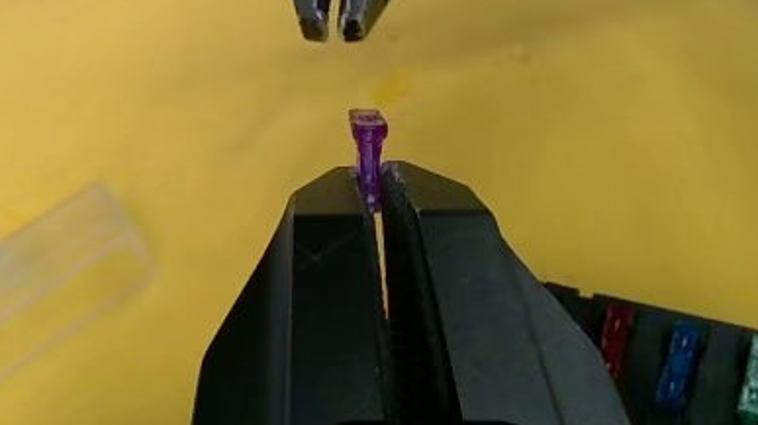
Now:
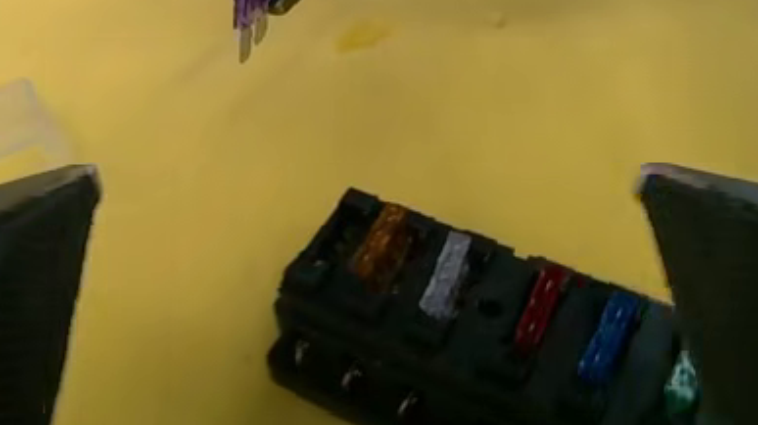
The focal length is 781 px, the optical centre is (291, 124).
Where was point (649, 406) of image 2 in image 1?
[726, 424]
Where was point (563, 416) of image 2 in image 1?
out of view
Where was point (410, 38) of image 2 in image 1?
[443, 83]
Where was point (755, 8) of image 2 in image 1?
out of view
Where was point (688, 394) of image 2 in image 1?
out of view
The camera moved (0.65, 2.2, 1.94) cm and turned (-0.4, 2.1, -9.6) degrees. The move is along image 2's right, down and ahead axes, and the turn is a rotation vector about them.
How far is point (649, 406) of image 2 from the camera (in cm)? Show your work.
Same point in image 1: (726, 424)
Lens distortion: too large to triangulate
Depth ~ 14.0 cm
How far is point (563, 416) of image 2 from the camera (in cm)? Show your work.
Same point in image 1: out of view, so can't triangulate
Depth ~ 14.3 cm
